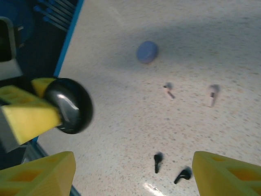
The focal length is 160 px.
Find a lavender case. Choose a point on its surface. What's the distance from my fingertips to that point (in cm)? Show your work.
Where the fingertips would meet: pixel (133, 159), depth ≈ 9.3 cm
Lavender case: pixel (147, 51), depth ≈ 34.4 cm
Ahead = object depth - fingertip depth = 34.4 - 9.3 = 25.1 cm
Right of the fingertips ≈ 3.3 cm
Down from the fingertips ≈ -13.8 cm
Total distance = √(ahead² + right² + down²) = √(25.1² + 3.3² + (-13.8)²) = 28.8 cm
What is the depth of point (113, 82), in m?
0.421
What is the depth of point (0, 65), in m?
0.168
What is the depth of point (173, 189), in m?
0.264
